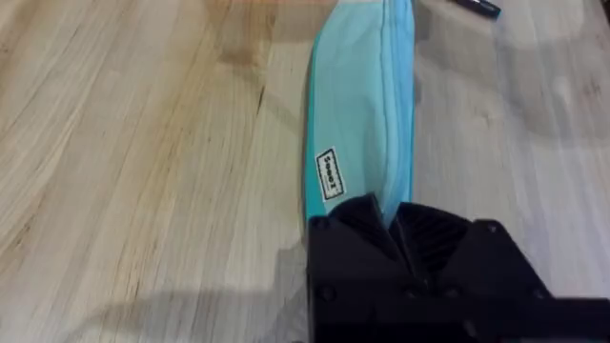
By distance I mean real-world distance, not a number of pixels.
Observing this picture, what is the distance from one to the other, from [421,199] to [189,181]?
0.18 meters

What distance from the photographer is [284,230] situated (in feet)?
0.85

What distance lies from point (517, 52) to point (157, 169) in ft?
1.22

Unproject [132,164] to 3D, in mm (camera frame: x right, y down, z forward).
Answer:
(-130, -8, 266)

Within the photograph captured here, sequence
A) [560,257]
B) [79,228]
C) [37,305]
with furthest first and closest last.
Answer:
[560,257] → [79,228] → [37,305]

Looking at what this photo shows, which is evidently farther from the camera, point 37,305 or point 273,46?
point 273,46

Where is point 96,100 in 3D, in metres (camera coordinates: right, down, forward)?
(-0.168, -0.061, 0.285)

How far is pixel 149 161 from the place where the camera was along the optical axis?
269mm

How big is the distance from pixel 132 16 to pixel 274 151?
19.0 cm

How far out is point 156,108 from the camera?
11.34 inches

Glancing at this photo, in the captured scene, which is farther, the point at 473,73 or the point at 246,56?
the point at 473,73

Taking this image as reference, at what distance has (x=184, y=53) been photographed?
1.027 feet

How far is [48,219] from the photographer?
24.3 cm

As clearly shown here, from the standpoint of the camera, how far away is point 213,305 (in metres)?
0.23

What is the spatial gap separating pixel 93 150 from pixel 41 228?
2.57 inches

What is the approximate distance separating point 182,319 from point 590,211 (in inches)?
13.37

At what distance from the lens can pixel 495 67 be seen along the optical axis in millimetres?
353

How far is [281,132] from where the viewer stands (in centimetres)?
29.2

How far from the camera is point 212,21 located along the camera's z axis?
33.2 cm

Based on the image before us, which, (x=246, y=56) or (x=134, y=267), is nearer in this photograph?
(x=134, y=267)

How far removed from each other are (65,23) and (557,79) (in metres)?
0.48

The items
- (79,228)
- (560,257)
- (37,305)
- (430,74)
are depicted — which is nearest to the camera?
(37,305)

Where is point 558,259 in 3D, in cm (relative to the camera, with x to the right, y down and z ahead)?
(20.4, 6.7, 27.7)
